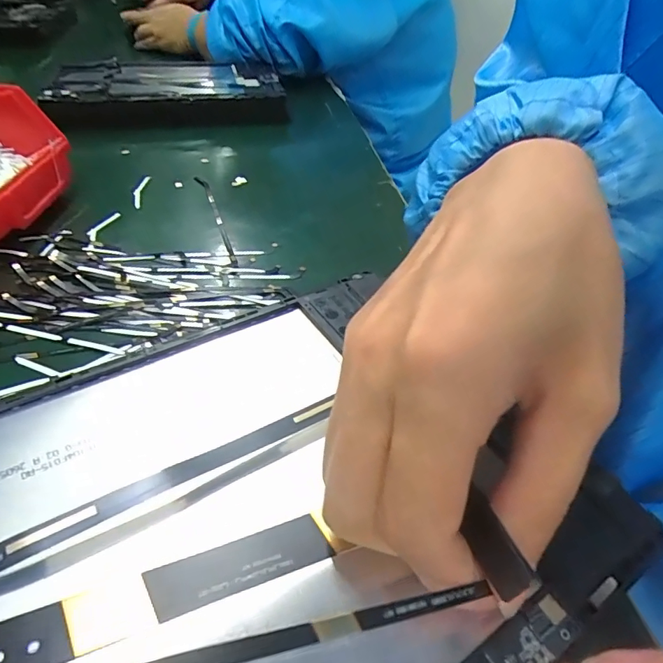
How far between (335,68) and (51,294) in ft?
1.610

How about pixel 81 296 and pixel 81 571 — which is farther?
pixel 81 296

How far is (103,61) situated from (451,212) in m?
0.557

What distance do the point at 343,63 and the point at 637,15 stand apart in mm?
463

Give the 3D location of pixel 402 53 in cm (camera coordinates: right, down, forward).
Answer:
(9.9, -38.8, 64.5)

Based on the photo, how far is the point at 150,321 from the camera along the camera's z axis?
0.260 m

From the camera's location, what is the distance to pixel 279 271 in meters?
0.304

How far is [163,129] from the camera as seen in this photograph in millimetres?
456

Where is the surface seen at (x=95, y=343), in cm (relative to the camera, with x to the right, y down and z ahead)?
(-12.5, 0.7, 24.6)

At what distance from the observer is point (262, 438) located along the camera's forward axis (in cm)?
14.5

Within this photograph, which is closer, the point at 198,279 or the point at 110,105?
the point at 198,279

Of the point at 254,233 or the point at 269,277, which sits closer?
the point at 269,277

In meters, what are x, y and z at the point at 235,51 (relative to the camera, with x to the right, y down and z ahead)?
(-0.117, -0.341, 0.563)

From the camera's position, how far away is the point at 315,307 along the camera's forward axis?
19.7 cm

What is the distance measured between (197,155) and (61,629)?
402 millimetres

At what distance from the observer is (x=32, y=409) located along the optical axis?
6.06 inches

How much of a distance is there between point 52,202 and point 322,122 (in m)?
0.312

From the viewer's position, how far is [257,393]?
0.595 ft

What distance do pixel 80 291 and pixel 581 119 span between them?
267 mm

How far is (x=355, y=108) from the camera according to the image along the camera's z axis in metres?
0.674

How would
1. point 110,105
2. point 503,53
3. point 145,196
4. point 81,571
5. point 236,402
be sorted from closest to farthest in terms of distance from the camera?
point 81,571
point 236,402
point 503,53
point 145,196
point 110,105

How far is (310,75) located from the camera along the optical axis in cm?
59.2

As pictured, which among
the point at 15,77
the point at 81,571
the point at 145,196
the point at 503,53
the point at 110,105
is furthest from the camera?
the point at 15,77
